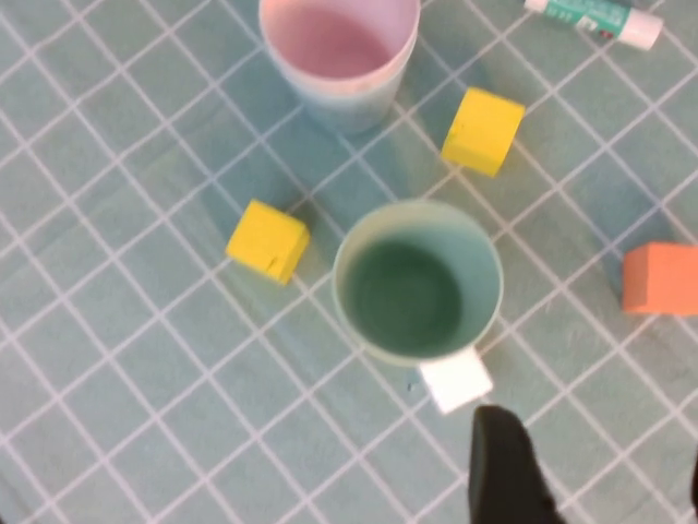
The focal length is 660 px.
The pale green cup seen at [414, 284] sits 40.2 cm from the camera.
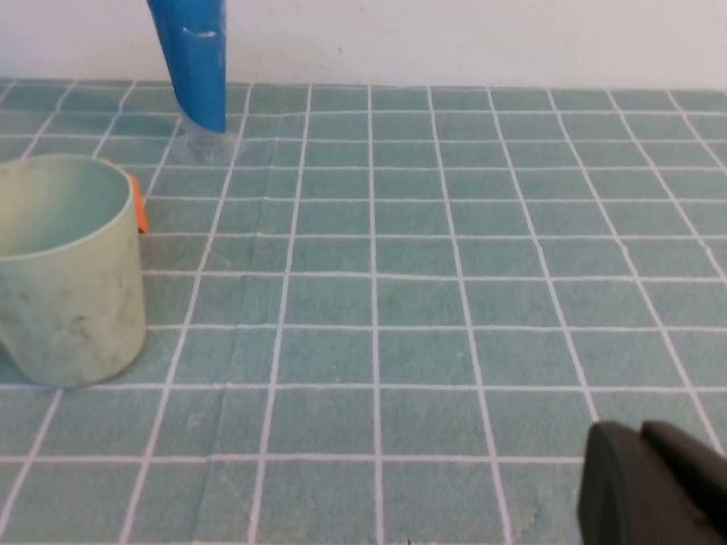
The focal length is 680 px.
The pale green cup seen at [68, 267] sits 26.5 cm from the camera.
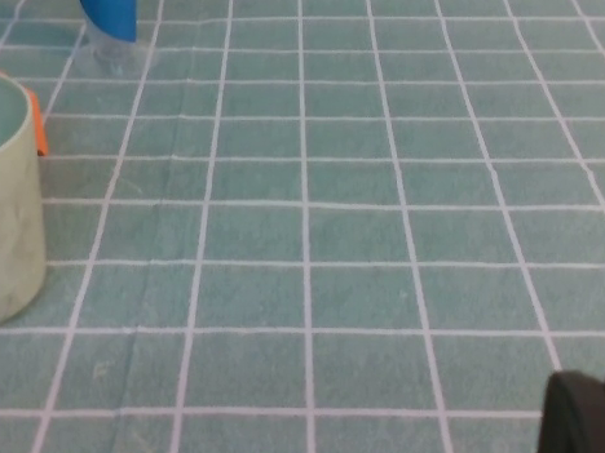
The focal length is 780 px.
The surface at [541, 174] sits 41.0 cm from the camera.
